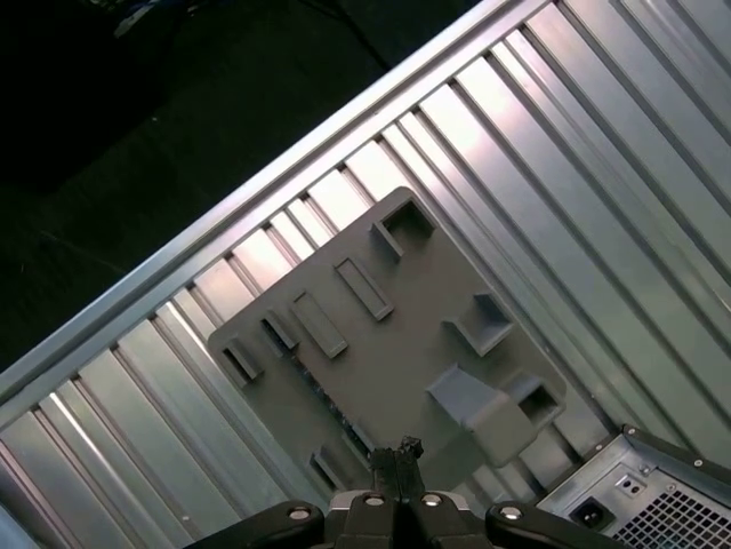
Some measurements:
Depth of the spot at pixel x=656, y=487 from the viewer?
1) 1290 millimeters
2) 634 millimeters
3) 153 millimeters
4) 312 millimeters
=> 4
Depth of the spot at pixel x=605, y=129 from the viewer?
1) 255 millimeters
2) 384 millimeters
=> 2
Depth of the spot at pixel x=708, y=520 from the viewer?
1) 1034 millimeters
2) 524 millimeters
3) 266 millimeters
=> 3
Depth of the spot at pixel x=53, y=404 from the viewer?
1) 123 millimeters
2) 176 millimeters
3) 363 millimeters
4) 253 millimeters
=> 3
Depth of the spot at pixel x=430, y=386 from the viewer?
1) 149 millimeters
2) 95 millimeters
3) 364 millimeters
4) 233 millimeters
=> 3
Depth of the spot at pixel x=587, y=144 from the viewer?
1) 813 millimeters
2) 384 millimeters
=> 2
